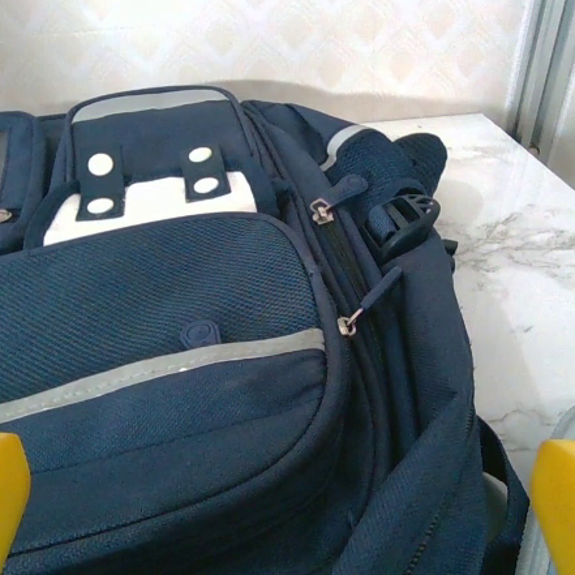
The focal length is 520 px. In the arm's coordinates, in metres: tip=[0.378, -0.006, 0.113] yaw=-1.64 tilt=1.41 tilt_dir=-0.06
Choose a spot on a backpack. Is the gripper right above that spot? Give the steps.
Backpack: pixel (185, 287)
Where the gripper would land: (289, 563)
Gap right in the image ≈ -0.041 m
Gap up in the image ≈ 0.109 m
Image right, in the arm's axes = (cos(yaw), sin(yaw)) = (cos(-1.64), sin(-1.64)) = (-0.069, -0.998)
Image up, in the arm's axes = (-sin(yaw), cos(yaw)) = (0.998, -0.069)
Move = gap right * image right + gap up * image up = -0.041 * (-0.069, -0.998) + 0.109 * (0.998, -0.069) = (0.112, 0.033) m
Target = tip + move = (0.378, -0.006) + (0.112, 0.033) = (0.490, 0.027) m
Length of the move = sqrt(0.112^2 + 0.033^2) = 0.117 m
Lined up (within 0.02 m)? 0.117 >= 0.02, so no
